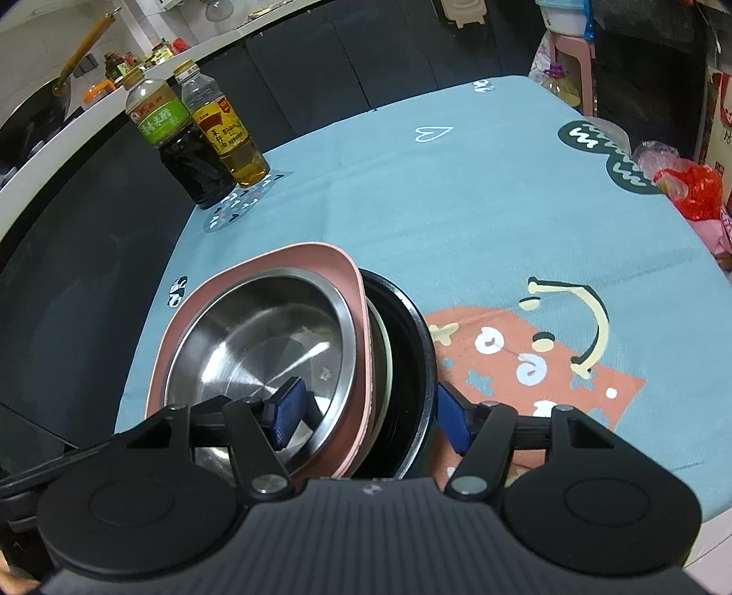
What's the range from the camera to the surface at column 266, row 321 (inches)?

Close to 7.3 inches.

What's the length of the vector from the surface at column 146, row 116 to the surface at column 282, row 418 (inches)?

That's roughly 18.4 inches.

How much distance separates the camera from the surface at column 562, row 171 (inches)?

I'd estimate 10.6 inches.

Find the real distance, not the image one, between the surface at column 116, row 314 and the surface at column 402, row 460. Report lengths in inches.

Roughly 20.4 inches in a straight line.

Work out how far the surface at column 282, row 418 is from the camera's viewpoint. Report lengths in inches.

Roughly 4.3 inches.

